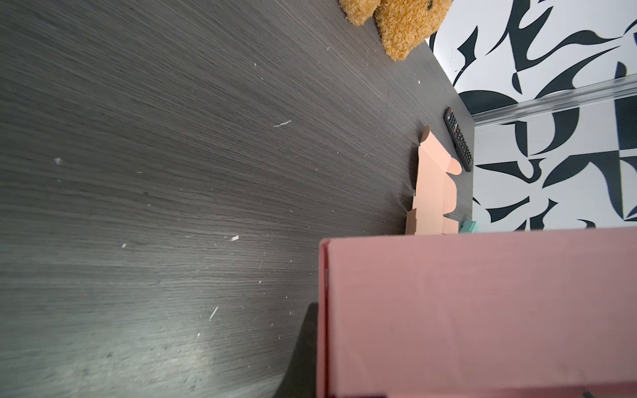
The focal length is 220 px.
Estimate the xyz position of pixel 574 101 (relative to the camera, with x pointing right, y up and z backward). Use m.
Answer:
(0.680, 0.226, -0.609)

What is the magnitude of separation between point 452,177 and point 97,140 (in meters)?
0.632

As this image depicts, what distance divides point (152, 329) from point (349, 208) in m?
0.222

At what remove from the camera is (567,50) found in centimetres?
51.3

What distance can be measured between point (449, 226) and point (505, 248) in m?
0.499

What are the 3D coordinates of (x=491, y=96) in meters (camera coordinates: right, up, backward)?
(0.504, 0.267, -0.680)

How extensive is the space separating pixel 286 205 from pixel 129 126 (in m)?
0.136

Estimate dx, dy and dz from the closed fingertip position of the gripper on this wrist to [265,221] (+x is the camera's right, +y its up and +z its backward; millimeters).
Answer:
(-58, 23, -123)

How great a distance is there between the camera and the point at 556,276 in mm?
66

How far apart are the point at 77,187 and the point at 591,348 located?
23.2 centimetres

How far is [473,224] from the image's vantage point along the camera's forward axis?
59.1cm

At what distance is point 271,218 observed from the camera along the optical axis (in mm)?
221

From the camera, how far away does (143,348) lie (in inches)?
6.00

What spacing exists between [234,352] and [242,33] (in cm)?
26.8

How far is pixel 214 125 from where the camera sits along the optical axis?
7.42 inches

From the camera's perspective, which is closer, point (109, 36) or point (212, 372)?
point (109, 36)

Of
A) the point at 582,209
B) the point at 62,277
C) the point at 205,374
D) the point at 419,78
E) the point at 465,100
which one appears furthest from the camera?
the point at 465,100

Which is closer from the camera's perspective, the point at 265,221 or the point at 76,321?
the point at 76,321

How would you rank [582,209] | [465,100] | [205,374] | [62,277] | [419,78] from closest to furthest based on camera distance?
[62,277], [205,374], [419,78], [582,209], [465,100]

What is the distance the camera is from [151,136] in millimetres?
159

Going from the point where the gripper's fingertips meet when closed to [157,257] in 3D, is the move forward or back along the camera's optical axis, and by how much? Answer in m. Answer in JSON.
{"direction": "forward", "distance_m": 0.065}

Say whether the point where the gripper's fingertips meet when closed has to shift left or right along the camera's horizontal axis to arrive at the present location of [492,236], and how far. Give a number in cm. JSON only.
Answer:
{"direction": "right", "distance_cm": 5.8}

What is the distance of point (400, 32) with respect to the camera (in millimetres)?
340

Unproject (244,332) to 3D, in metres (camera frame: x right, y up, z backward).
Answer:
(-0.074, -0.119, -0.198)

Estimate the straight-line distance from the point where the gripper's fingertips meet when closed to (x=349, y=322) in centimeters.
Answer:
4.0

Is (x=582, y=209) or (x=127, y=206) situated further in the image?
(x=582, y=209)

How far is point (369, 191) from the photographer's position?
331 millimetres
